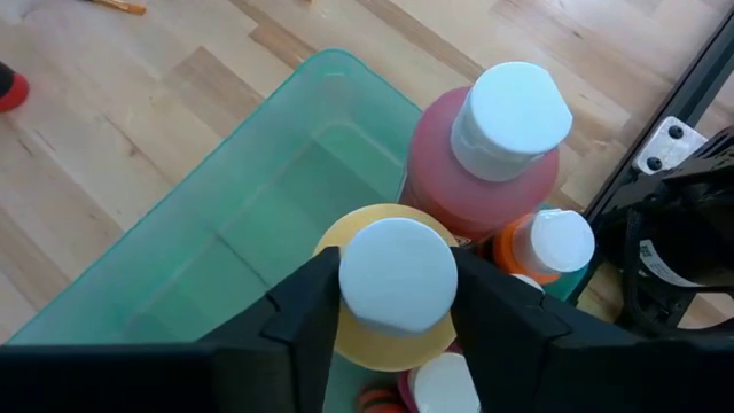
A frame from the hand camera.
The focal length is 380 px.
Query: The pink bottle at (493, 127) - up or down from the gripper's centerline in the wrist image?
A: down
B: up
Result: B
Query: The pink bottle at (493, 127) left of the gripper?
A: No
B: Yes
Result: A
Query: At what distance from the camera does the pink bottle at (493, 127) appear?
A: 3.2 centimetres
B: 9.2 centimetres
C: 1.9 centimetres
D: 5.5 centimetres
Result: B
